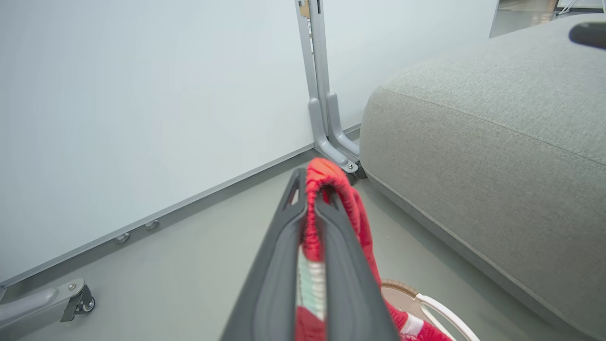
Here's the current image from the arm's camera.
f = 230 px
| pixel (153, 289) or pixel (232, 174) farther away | Pixel (232, 174). |
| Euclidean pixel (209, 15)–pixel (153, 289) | 654 mm. |
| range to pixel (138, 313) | 503 mm. |
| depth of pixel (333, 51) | 698 mm. |
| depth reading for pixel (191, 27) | 501 mm. |
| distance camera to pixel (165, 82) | 521 mm. |
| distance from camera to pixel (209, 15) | 508 mm. |
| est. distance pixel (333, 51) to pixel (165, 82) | 469 mm. |
